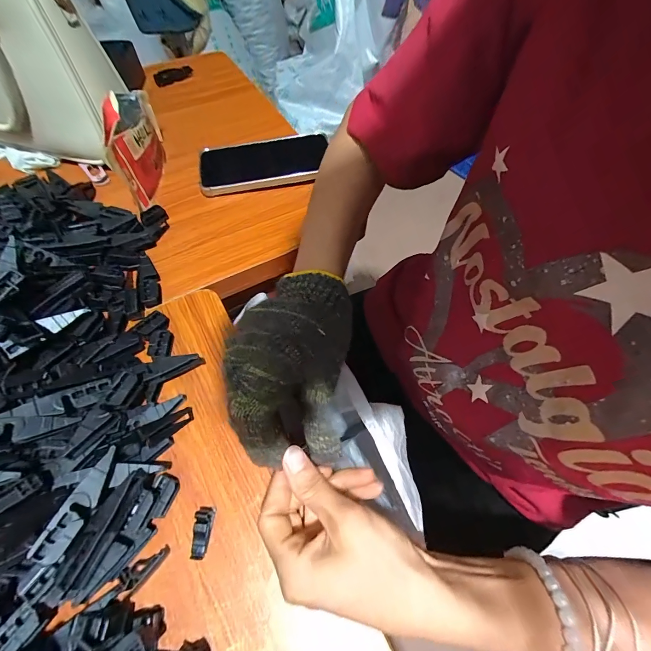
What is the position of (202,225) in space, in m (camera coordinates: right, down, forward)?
(-0.143, -0.116, 0.379)

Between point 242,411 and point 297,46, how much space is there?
2.289 metres

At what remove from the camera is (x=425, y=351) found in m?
0.287

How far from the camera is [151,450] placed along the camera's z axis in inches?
9.63

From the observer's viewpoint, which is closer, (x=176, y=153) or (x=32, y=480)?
(x=32, y=480)

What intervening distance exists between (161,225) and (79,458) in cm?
25.2

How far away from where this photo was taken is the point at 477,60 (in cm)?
18.6

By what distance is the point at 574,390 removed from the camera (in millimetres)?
183

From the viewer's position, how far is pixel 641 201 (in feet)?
0.474

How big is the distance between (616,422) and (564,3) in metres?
0.198

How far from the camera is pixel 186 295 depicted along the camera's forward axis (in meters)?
0.324

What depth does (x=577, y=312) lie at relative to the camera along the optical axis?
17.5 centimetres

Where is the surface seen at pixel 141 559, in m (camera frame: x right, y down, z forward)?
(-0.126, 0.160, 0.222)

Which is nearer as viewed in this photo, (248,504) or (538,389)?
(538,389)

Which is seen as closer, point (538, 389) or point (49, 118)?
point (538, 389)

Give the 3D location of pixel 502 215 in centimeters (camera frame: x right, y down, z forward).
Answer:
(10.3, -6.4, 19.0)

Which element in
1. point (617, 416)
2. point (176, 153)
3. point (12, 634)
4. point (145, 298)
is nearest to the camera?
point (617, 416)

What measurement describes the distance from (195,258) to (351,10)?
0.801 metres

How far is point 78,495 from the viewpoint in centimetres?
20.4

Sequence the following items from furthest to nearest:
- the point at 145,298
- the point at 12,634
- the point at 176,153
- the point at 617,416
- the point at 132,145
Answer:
the point at 176,153 → the point at 132,145 → the point at 145,298 → the point at 12,634 → the point at 617,416

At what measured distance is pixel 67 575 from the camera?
19.1 cm

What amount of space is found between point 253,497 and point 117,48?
652 mm

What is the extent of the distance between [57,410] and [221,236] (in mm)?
227
